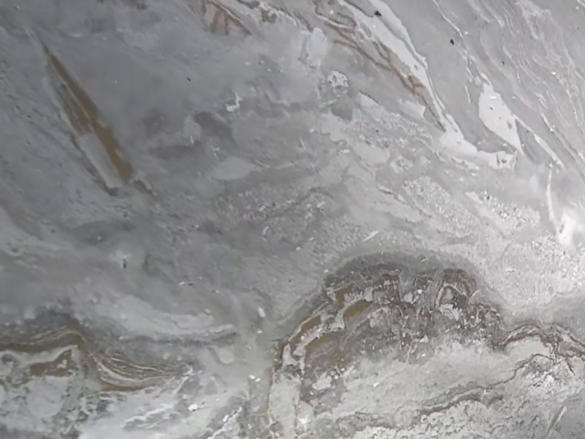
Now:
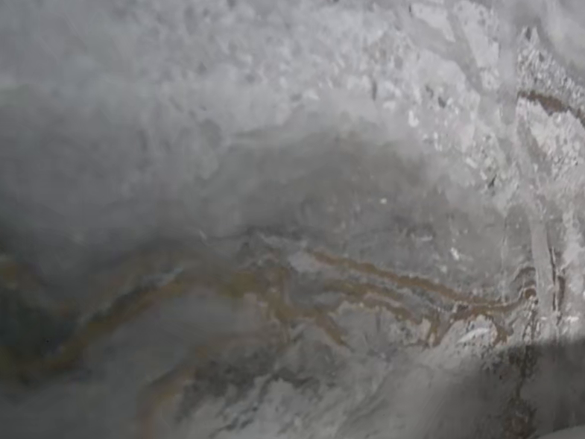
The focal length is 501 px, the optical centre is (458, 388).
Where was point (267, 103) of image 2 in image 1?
[568, 284]
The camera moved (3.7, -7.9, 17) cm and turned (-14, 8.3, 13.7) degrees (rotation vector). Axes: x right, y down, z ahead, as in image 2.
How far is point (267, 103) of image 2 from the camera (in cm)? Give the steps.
Match in image 1: (568, 284)
Lens distortion: small, but non-square pixels can throw off triangulation
Estimated depth ≈ 9.8 cm
